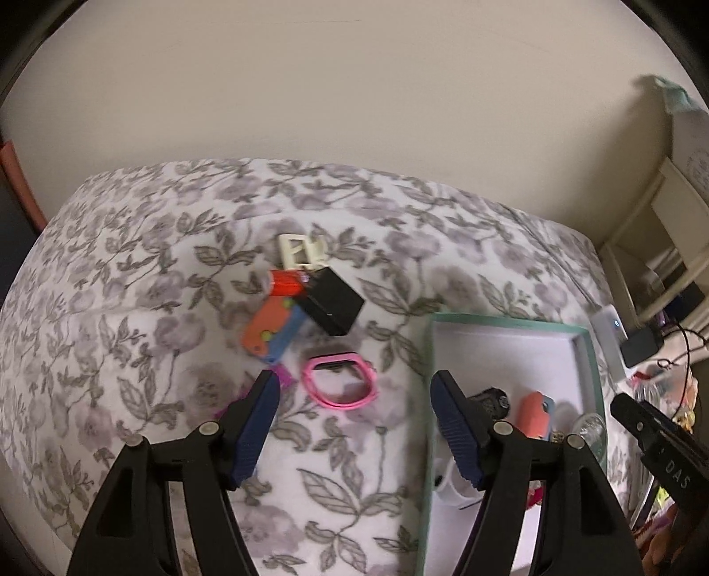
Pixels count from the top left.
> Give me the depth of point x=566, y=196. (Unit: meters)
Somewhere near 0.367 meters.
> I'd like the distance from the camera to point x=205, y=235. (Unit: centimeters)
30.8 centimeters.
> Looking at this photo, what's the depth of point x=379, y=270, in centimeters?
I'd say 29.4 centimeters.
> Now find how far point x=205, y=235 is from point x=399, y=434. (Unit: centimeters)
About 32.1 centimeters apart.
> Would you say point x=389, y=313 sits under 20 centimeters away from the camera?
no
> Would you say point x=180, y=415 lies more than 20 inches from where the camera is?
no
